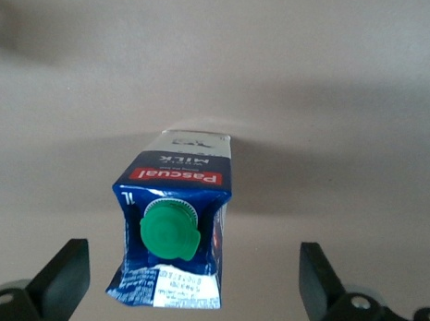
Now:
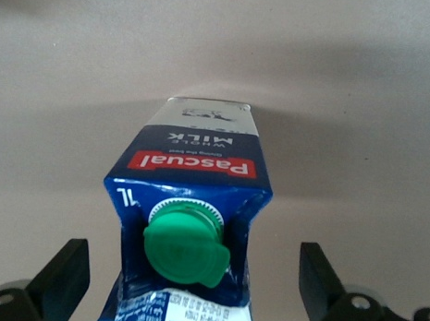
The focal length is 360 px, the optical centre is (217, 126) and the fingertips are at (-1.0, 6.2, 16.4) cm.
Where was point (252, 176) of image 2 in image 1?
[219, 183]
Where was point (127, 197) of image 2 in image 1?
[128, 198]
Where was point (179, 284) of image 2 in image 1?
[165, 259]
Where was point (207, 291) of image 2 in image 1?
[185, 263]
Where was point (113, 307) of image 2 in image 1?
[118, 280]
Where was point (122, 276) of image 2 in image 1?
[125, 255]
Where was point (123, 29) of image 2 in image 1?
[125, 75]
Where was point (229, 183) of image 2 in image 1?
[201, 187]
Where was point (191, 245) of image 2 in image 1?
[173, 230]
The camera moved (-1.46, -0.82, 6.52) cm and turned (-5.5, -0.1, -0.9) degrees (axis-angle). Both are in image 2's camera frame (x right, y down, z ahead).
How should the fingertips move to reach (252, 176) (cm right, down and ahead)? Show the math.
Same point in image 1: (219, 183)
Lens distortion: small
With the camera's turn undone = (219, 183) rotated by (5.5, 0.1, 0.9) degrees = (219, 148)
Disparity in x = 219 - 252 = -33 px
Pixels from centre = 219 - 217 = 2 px
Depth = (focal length * move right - pixels from centre * move ahead) / disparity = (360 * (-1.46) - 2 * 6.52) / (-33) = (-525.6 - 13.04) / (-33) = -538.64 / (-33) = 16.3 cm
Right of the camera = (x - centre x) * depth / focal length = (252 - 217) * 16.3 / 360 = 1.6 cm
Down from the camera = (y - centre y) * depth / focal length = (176 - 126) * 16.3 / 360 = 2.3 cm
From the fingertips = (right, down, depth) - fingertips = (1.6, 2.3, 16.3) - (-1.0, 6.2, 16.4) = (2.6, -3.9, -0.1) cm
Is that point where the fingertips would close? no
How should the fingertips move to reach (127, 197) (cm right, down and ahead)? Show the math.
Same point in image 1: (128, 198)
Lens distortion: small
With the camera's turn undone = (128, 198) rotated by (5.5, 0.1, 0.9) degrees = (129, 161)
Disparity in y = 161 - 197 = -36 px
Pixels from centre = 161 - 126 = 35 px
Depth = (focal length * move down - pixels from centre * move ahead) / disparity = (360 * (-0.82) - 35 * 6.52) / (-36) = (-295.2 - 228.2) / (-36) = -523.4 / (-36) = 14.5 cm
Right of the camera = (x - centre x) * depth / focal length = (127 - 217) * 14.5 / 360 = -3.6 cm
Down from the camera = (y - centre y) * depth / focal length = (197 - 126) * 14.5 / 360 = 2.9 cm
From the fingertips = (right, down, depth) - fingertips = (-3.6, 2.9, 14.5) - (-1.0, 6.2, 16.4) = (-2.6, -3.3, -1.9) cm
Is that point where the fingertips would close? no
